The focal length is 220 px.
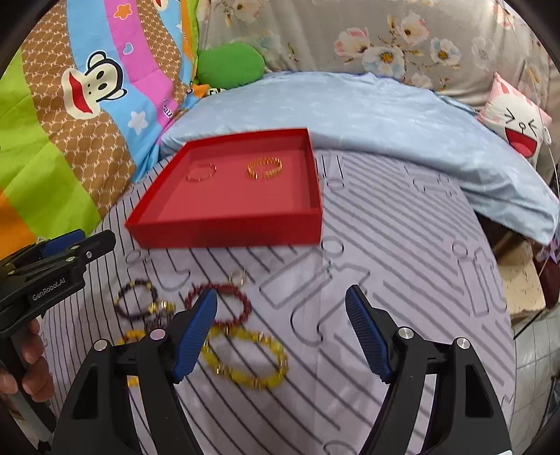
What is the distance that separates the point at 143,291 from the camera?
21.5 cm

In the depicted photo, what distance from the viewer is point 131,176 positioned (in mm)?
397

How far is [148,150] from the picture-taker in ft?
1.420

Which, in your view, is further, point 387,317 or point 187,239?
point 187,239

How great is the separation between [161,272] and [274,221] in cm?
15.2

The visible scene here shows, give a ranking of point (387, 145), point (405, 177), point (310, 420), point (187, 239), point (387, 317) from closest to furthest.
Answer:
point (387, 317), point (310, 420), point (187, 239), point (405, 177), point (387, 145)

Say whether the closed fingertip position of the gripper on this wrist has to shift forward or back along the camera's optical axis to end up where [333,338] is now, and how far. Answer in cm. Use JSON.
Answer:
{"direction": "forward", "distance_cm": 4.0}

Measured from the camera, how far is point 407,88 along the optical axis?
718 millimetres

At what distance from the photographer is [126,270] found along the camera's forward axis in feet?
0.773

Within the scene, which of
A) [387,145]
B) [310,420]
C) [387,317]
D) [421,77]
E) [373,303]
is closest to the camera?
[387,317]

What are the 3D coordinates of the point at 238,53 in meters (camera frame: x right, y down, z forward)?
(-0.204, -0.881, 0.758)

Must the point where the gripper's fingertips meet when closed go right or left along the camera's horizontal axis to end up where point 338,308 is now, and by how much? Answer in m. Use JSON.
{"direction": "right", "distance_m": 0.052}

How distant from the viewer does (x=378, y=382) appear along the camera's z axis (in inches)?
5.38

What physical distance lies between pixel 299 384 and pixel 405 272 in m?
0.153

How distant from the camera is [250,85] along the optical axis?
795mm

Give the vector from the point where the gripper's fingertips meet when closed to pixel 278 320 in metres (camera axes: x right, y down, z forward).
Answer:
(-0.003, 0.040, 0.057)

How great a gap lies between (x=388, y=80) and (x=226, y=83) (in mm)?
775

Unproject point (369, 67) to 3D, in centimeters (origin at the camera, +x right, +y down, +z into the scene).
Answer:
(43.8, -83.8, 77.1)

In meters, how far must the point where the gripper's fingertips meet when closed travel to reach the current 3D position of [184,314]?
0.062

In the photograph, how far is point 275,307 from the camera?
19.5 centimetres

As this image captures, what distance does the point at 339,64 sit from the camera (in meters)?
0.808

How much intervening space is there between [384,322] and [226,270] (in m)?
0.180

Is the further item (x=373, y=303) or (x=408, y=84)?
(x=408, y=84)

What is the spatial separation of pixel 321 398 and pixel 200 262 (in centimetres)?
18.9

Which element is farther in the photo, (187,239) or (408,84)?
(408,84)

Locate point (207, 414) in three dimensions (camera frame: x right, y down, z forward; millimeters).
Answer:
(-63, 152, 130)

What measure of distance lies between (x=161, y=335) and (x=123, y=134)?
48.8cm
